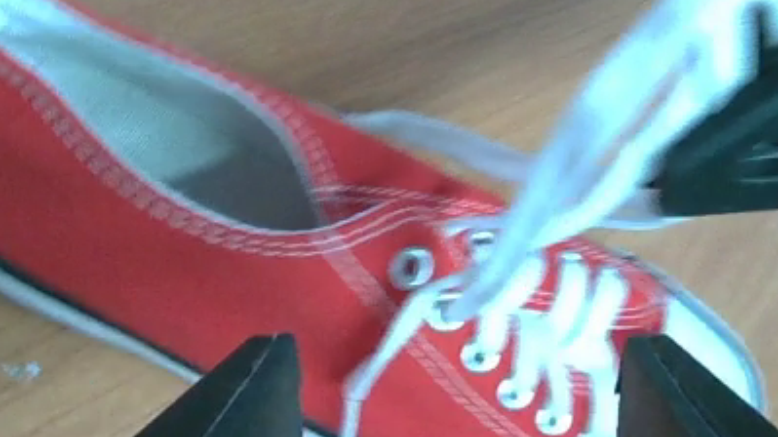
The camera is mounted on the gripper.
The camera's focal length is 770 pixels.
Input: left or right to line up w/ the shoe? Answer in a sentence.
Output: To bring the tool in line with the shoe, nudge it left.
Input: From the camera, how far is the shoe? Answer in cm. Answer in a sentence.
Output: In this image, the depth of the shoe is roughly 15.7 centimetres.
